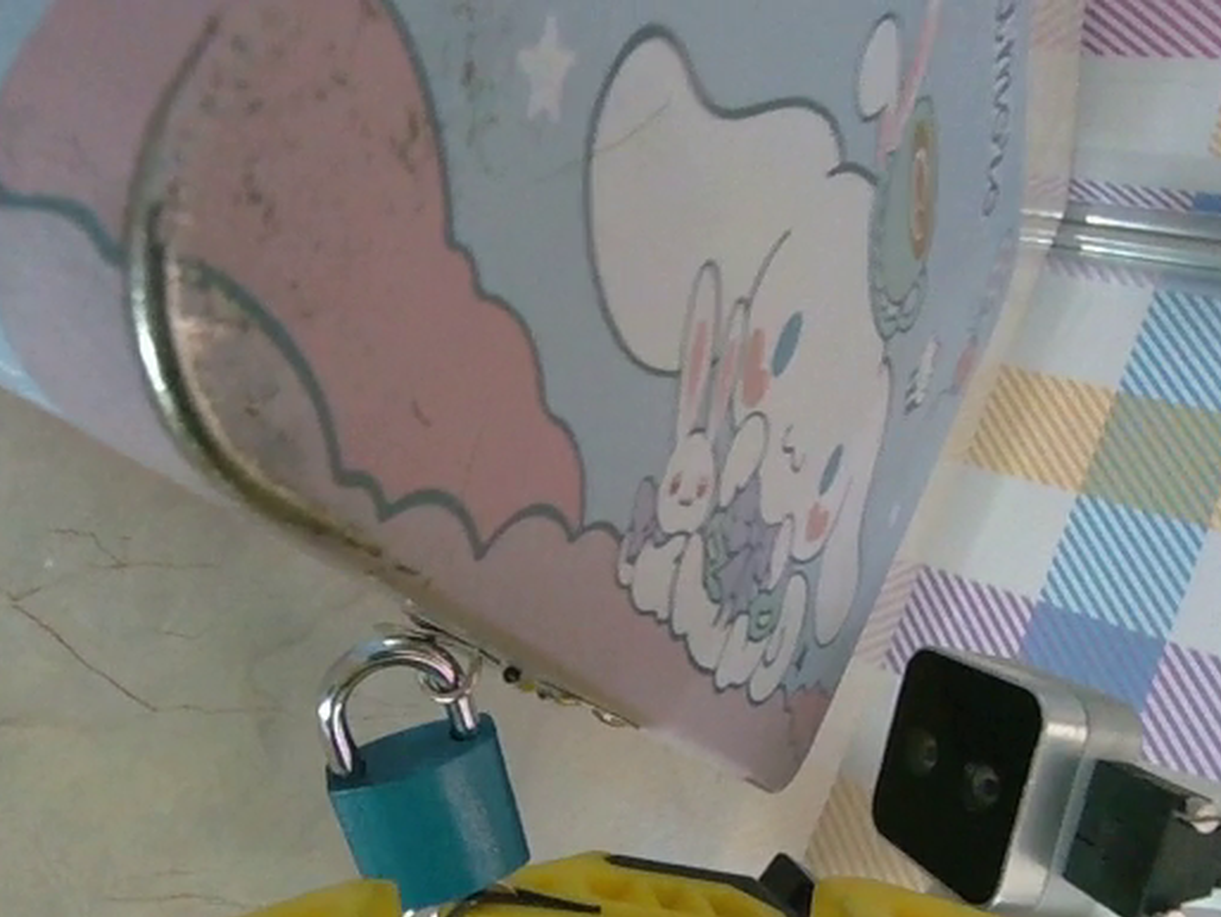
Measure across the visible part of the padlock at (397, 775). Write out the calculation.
True size ≈ 2.4 cm
Edges: (331, 796), (499, 744)
Size in pixels = √((499 - 331)² + (796 - 744)²) = 176 px
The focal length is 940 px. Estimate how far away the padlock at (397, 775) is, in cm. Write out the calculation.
Distance = focal length · true size / size in pixels = 940 · 2.4 / 176 = 12.8 cm
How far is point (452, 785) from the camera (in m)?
0.128
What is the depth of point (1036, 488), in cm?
71.3
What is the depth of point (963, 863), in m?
0.173
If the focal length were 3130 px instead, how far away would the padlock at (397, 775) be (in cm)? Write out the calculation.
Distance = focal length · true size / size in pixels = 3130 · 2.4 / 176 = 42.7 cm
